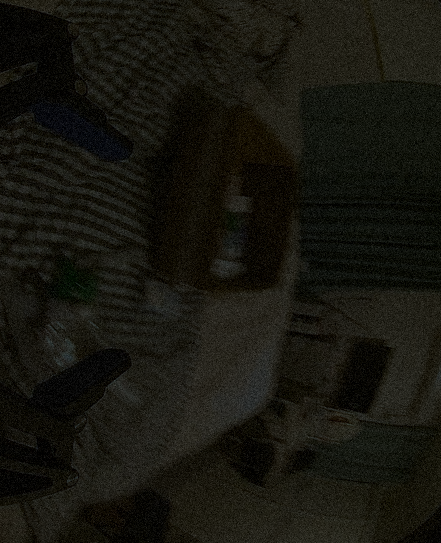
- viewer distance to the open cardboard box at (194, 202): 31.6cm
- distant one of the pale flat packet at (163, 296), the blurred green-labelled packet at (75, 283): the pale flat packet
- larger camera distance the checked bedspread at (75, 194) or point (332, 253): point (332, 253)
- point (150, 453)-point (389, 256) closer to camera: point (150, 453)
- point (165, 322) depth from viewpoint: 39.4cm
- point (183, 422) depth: 44.8cm
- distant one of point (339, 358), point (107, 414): point (339, 358)
